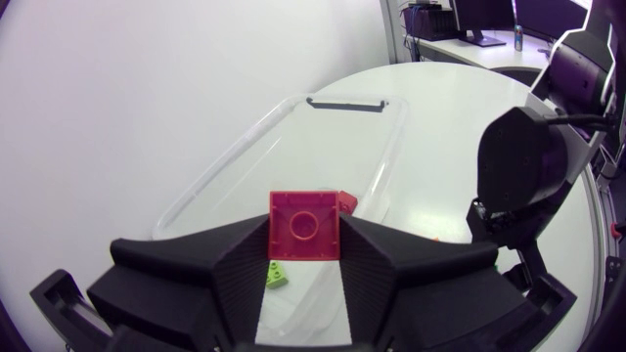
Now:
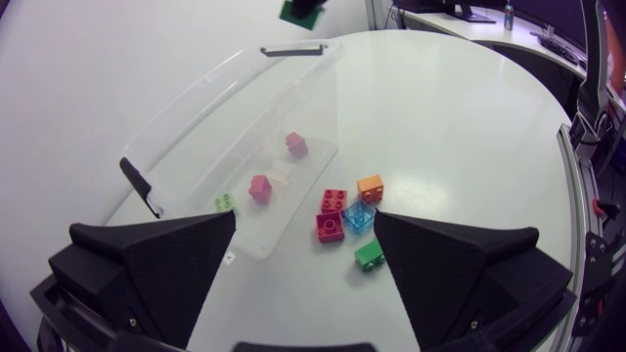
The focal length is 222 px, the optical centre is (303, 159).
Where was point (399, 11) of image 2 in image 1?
[413, 39]
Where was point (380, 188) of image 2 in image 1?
hidden
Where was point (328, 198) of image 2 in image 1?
hidden
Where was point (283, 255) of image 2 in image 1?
[345, 324]
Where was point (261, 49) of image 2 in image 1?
[307, 99]
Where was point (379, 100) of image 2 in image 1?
[418, 147]
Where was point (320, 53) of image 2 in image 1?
[380, 110]
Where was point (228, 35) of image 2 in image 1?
[251, 72]
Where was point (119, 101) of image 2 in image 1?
[135, 145]
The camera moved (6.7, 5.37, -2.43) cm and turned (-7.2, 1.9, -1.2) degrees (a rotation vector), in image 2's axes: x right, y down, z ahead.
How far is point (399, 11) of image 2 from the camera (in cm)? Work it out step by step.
Match in image 1: (413, 39)
Lens distortion: too large to triangulate
Estimated depth ≈ 104.4 cm
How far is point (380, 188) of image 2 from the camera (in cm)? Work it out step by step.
Match in image 1: hidden, so can't triangulate
Estimated depth ≈ 27.3 cm
